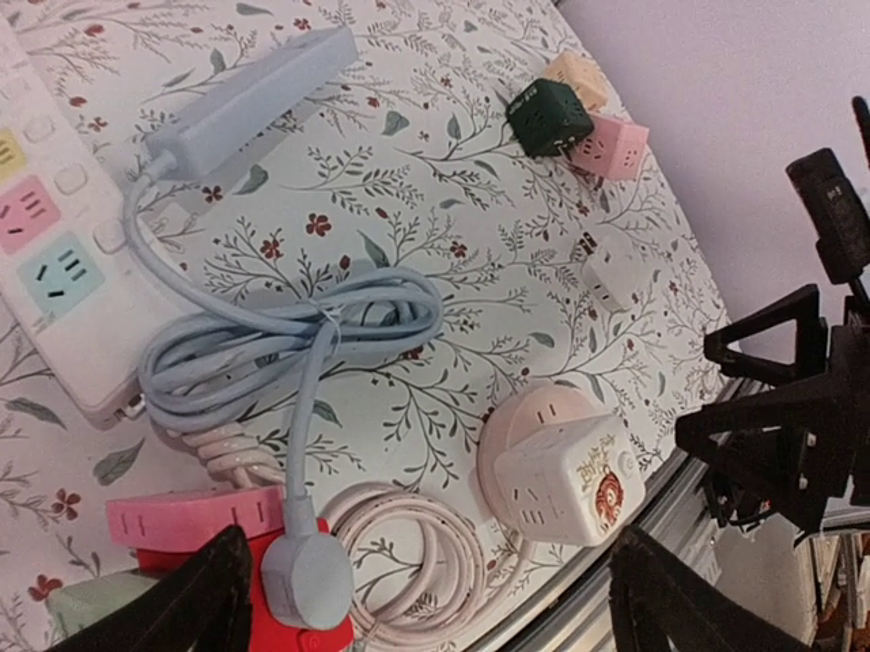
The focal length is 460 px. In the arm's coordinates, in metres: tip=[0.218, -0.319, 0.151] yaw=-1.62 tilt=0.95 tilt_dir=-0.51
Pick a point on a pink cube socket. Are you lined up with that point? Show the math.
Pink cube socket: pixel (612, 152)
Going straight down, the gripper lands at: (324, 532)
Offset right in the picture ≈ 0.259 m
Offset up in the picture ≈ 0.316 m
Picture right, in the arm's axes = (cos(yaw), sin(yaw)) = (cos(-1.62), sin(-1.62)) = (-0.049, -0.999)
Picture up, in the arm's axes = (-sin(yaw), cos(yaw)) = (0.999, -0.049)
Move = offset right × picture right + offset up × picture up = 0.259 × (-0.049, -0.999) + 0.316 × (0.999, -0.049) = (0.303, -0.274) m
Goal = tip + move = (0.218, -0.319) + (0.303, -0.274) = (0.521, -0.593) m
Length of the move = √(0.303² + (-0.274)²) = 0.409 m
Lined up (within 0.02 m)? 0.409 ≥ 0.02, so no
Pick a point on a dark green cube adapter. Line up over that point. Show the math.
Dark green cube adapter: pixel (548, 118)
Going straight down, the gripper lands at: (324, 532)
Offset right in the picture ≈ 0.187 m
Offset up in the picture ≈ 0.330 m
Picture right, in the arm's axes = (cos(yaw), sin(yaw)) = (cos(-1.62), sin(-1.62)) = (-0.049, -0.999)
Picture up, in the arm's axes = (-sin(yaw), cos(yaw)) = (0.999, -0.049)
Move = offset right × picture right + offset up × picture up = 0.187 × (-0.049, -0.999) + 0.330 × (0.999, -0.049) = (0.321, -0.203) m
Goal = tip + move = (0.218, -0.319) + (0.321, -0.203) = (0.539, -0.522) m
Length of the move = √(0.321² + (-0.203)²) = 0.380 m
Lined up to begin with (within 0.02 m)? 0.380 ≥ 0.02, so no
